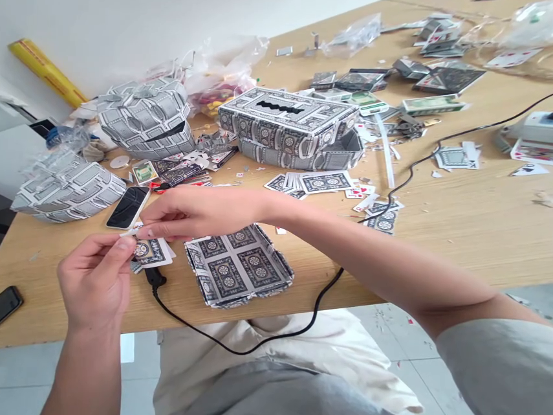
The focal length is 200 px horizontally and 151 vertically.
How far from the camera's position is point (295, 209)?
19.9 cm

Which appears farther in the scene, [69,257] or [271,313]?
[271,313]

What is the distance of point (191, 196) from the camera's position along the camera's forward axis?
0.563ft

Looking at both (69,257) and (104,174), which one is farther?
(104,174)

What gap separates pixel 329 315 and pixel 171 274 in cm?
32.4

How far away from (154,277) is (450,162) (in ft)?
1.92

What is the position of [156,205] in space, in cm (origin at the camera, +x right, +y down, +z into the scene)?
(-11.2, -0.3, 17.1)

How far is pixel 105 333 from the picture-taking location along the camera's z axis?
0.569 feet

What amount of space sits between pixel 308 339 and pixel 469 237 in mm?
327

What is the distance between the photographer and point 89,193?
34.8 centimetres

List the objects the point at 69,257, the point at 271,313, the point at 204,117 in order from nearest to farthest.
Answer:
the point at 69,257 → the point at 271,313 → the point at 204,117

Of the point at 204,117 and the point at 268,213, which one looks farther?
the point at 204,117

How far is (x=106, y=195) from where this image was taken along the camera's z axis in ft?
1.28

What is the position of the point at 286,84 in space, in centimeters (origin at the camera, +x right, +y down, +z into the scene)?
(2.7, -50.8, 67.3)

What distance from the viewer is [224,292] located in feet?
1.06

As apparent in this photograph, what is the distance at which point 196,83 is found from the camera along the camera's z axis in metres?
0.57

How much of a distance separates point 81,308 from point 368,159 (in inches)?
21.87

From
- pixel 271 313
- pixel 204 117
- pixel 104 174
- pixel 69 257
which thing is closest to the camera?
pixel 69 257

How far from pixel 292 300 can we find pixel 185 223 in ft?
0.81

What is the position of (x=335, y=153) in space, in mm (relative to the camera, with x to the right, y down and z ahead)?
(98, -128, 419)

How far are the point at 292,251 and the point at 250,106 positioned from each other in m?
0.38

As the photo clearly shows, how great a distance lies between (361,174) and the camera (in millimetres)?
465

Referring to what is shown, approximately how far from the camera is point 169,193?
17.0 centimetres
